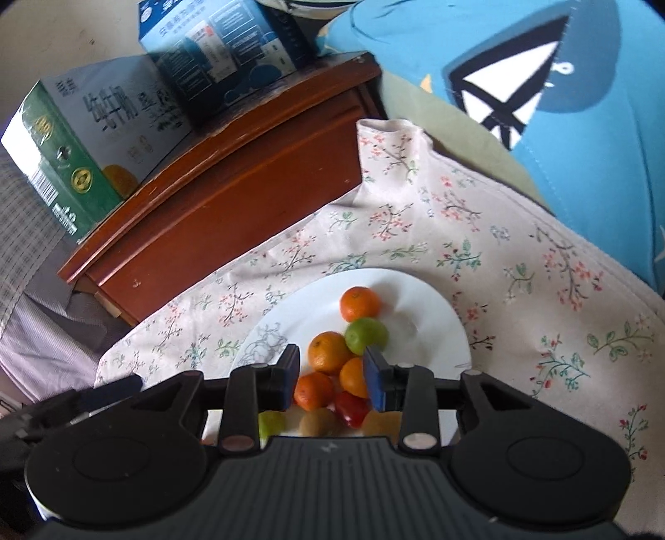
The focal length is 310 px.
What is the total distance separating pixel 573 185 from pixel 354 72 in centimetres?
24.8

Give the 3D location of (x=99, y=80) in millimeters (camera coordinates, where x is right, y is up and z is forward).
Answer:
(-310, 270, 266)

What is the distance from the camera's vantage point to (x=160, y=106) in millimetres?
414

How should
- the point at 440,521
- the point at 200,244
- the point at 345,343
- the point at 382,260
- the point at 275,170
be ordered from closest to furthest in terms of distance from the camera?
the point at 440,521 → the point at 345,343 → the point at 382,260 → the point at 275,170 → the point at 200,244

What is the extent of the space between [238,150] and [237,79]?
0.241 metres

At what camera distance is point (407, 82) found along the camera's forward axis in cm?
22.3

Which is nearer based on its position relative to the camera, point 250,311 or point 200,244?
point 250,311

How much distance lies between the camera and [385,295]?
0.840 feet

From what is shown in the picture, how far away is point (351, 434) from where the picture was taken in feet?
0.635

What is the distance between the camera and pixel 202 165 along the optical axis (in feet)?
0.953

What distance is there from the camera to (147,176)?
0.326 metres

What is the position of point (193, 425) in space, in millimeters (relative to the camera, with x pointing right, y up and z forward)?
(-35, -38, 68)

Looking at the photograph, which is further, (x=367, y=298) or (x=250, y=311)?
(x=250, y=311)

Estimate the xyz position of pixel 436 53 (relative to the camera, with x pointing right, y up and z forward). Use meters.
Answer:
(0.070, 0.147, 0.153)

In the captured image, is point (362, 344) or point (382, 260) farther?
point (382, 260)

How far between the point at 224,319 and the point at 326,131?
24.5 centimetres

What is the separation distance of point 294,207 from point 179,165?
0.148m

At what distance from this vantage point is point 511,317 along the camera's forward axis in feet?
0.645

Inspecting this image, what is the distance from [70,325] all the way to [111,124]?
0.426 m

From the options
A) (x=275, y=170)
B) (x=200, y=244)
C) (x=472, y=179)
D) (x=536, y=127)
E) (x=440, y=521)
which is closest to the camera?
(x=440, y=521)

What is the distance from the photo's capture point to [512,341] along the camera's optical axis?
0.615 ft

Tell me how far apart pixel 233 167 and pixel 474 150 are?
246 millimetres

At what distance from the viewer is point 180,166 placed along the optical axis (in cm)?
28.3
